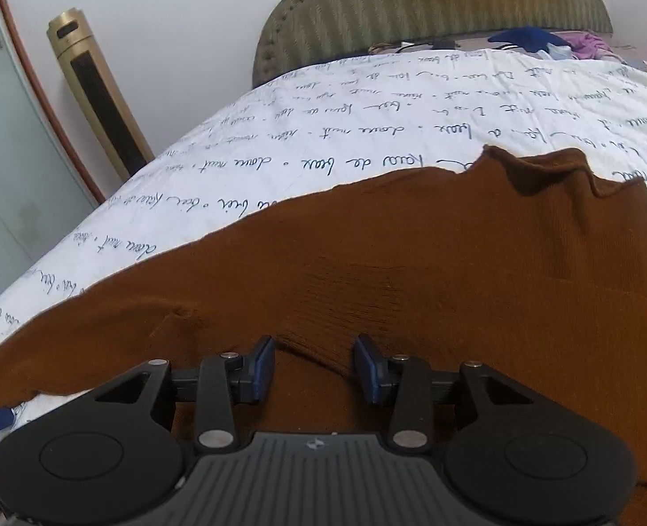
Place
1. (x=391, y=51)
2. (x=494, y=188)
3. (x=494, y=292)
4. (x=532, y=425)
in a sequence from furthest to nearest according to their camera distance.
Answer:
(x=391, y=51), (x=494, y=188), (x=494, y=292), (x=532, y=425)

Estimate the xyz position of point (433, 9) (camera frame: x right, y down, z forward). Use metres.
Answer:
(0.428, -0.963, 0.925)

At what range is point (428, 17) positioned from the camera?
3.107ft

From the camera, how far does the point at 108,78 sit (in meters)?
0.71

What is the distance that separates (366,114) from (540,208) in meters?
0.24

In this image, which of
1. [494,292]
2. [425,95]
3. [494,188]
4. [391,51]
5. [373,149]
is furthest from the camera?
[391,51]

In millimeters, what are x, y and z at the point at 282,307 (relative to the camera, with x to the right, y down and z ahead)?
(-24, 26, 187)

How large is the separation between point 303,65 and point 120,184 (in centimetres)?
83.6

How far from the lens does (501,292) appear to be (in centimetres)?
15.4

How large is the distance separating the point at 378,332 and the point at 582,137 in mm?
300

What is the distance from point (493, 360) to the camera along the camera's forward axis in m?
0.13

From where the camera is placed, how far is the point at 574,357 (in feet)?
0.38

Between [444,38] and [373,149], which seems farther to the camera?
[444,38]

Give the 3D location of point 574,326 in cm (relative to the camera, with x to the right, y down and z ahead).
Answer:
(12.5, 3.1, 12.6)

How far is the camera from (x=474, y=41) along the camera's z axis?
34.47 inches

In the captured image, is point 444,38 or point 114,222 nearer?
point 114,222

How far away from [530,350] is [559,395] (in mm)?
27

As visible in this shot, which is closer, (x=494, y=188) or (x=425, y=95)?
(x=494, y=188)

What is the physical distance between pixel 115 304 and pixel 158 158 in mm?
404

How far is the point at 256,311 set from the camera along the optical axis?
0.19 meters

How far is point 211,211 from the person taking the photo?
29.2 cm

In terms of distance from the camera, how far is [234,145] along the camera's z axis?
1.248 feet

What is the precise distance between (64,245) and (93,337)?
19.6 centimetres
